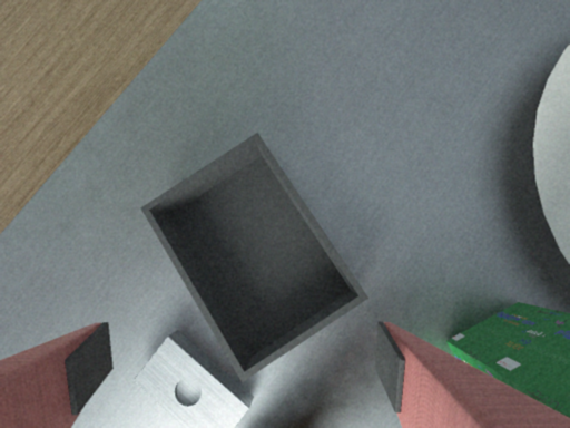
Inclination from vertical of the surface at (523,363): 0 degrees
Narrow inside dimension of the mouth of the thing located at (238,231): 0.075 m
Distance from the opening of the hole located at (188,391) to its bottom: 0.003 m
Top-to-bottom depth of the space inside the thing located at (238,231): 0.028 m
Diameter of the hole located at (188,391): 0.017 m
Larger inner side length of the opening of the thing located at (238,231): 0.107 m
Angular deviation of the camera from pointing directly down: 8 degrees
